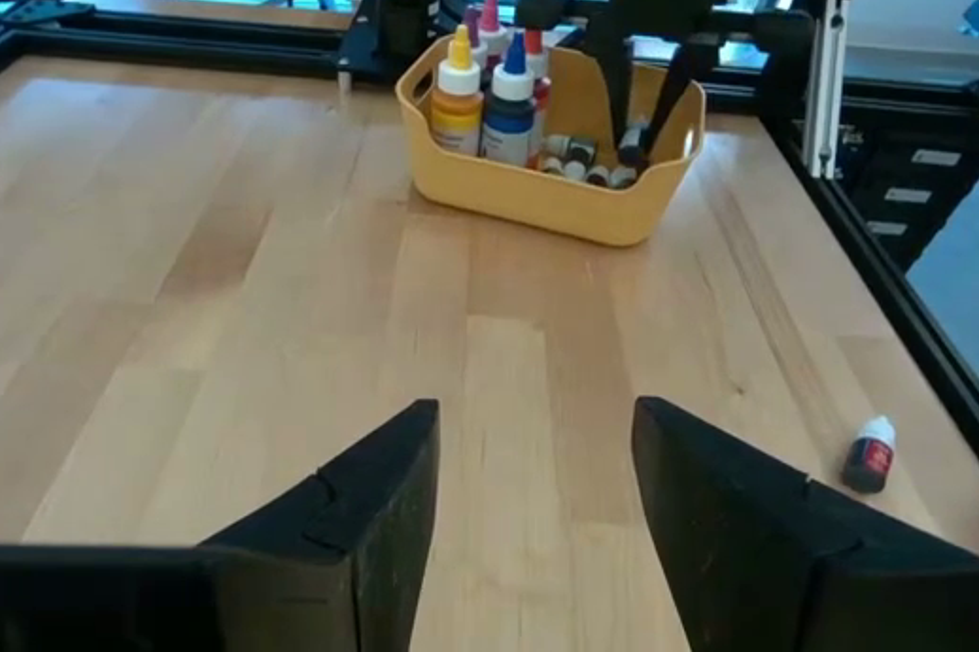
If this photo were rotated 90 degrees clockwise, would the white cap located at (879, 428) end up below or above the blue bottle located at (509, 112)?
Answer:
below
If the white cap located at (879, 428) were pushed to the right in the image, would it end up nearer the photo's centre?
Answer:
no
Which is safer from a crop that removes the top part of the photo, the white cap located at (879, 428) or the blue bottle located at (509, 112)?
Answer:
the white cap
